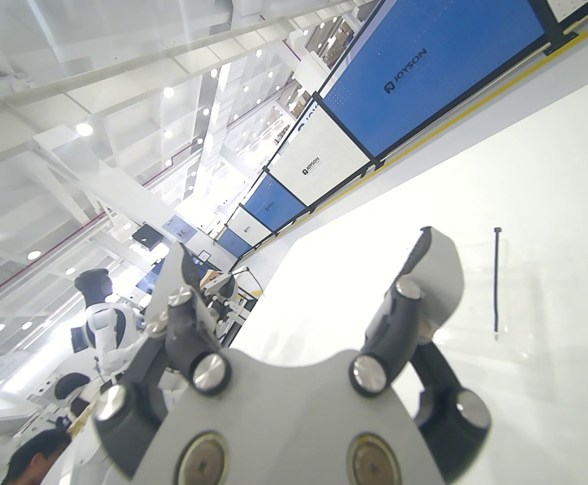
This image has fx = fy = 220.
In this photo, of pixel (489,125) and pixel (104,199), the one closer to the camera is pixel (489,125).
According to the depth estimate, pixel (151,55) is 3.71m from the camera.
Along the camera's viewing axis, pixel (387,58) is 1.81m out.
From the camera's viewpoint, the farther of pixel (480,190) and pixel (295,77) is pixel (295,77).
